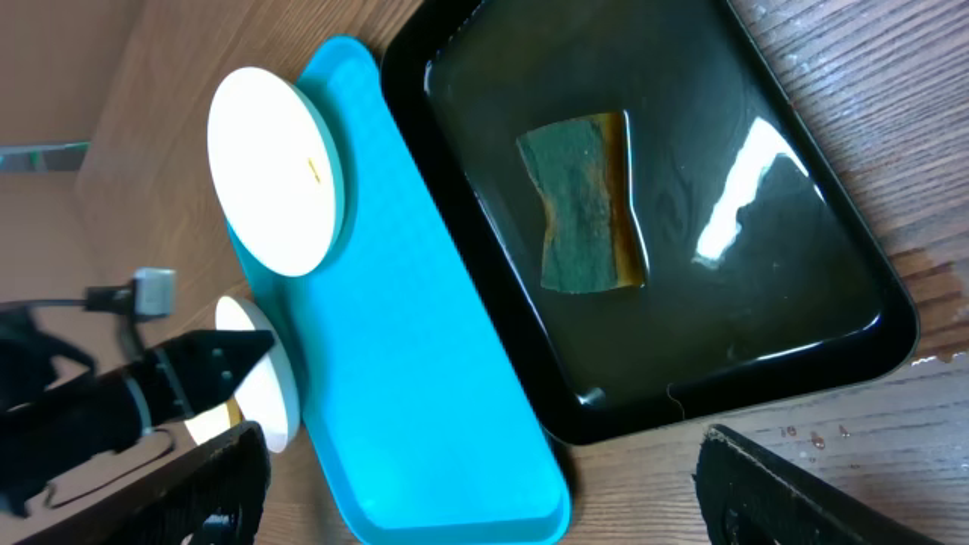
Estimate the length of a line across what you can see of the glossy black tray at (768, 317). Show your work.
Real span ≈ 18.9 cm
Opposite edges: (472, 276), (798, 119)
Span in the image = √((798 - 472)² + (276 - 119)²) = 362 px
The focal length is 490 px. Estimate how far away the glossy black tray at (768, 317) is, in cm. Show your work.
Distance = focal length × real span / span in the image = 490 × 18.9 / 362 = 25.6 cm
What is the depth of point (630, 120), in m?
0.259
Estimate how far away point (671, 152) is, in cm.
25.0
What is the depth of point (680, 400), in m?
0.266
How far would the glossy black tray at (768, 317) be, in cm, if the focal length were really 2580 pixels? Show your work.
Distance = focal length × real span / span in the image = 2580 × 18.9 / 362 = 134.7 cm
